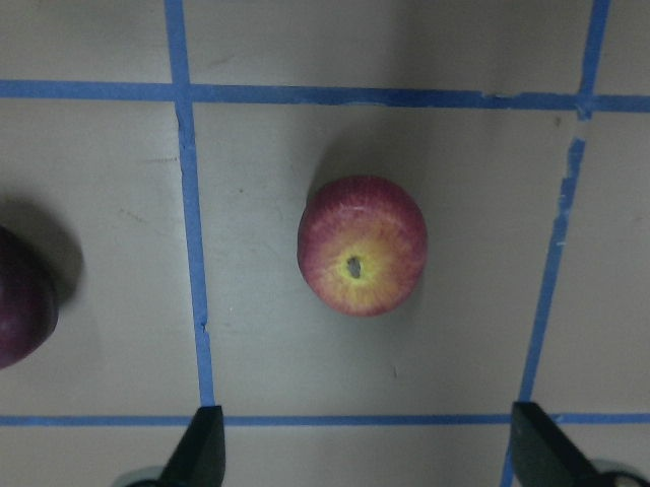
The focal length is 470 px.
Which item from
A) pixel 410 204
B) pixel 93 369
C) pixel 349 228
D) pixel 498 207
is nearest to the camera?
pixel 349 228

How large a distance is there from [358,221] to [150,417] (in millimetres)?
236

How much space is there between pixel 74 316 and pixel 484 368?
0.964ft

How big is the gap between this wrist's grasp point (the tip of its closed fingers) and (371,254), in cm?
10.2

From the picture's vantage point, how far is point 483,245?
31.1 centimetres

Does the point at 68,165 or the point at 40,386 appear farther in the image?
the point at 40,386

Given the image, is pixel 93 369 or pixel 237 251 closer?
pixel 237 251

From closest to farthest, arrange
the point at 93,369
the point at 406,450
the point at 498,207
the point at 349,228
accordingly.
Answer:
the point at 349,228, the point at 498,207, the point at 93,369, the point at 406,450

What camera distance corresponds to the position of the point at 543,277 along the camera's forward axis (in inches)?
12.66

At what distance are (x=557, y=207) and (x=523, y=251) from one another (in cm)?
3.5

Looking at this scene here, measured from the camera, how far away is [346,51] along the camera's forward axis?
0.864 ft

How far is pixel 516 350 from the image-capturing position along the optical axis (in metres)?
0.34

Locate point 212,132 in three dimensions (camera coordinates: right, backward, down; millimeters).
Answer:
(-68, -278, -67)

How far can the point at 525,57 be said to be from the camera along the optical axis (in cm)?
26.7

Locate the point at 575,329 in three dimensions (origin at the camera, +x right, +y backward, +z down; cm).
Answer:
(17.8, -33.9, 6.0)

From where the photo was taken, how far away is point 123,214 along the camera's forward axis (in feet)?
0.97

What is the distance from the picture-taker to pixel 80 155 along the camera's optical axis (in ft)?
0.92

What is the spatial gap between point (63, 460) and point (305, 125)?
0.32 m

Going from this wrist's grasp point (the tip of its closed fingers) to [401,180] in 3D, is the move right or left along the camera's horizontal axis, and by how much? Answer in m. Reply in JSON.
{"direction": "right", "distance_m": 0.033}

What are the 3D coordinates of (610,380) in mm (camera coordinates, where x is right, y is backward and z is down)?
(215, -357, 103)

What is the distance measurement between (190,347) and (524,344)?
9.46 inches

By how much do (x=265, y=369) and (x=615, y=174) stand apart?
0.880 feet

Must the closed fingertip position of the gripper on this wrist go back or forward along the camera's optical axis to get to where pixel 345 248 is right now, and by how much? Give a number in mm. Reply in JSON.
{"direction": "forward", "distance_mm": 86}

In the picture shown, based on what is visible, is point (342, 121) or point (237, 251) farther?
point (237, 251)

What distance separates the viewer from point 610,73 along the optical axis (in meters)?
0.27

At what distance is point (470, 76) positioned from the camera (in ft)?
0.89

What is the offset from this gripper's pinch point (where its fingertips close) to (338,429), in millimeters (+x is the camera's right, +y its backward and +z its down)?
(-4, -206, 86)
